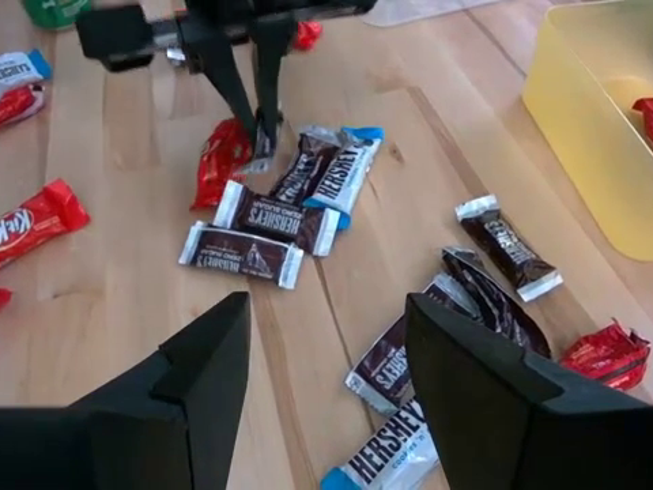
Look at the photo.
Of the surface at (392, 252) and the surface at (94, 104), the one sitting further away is the surface at (94, 104).
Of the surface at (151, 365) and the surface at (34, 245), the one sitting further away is the surface at (34, 245).
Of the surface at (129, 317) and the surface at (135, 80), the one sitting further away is the surface at (135, 80).
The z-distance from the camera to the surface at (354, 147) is 32 centimetres.
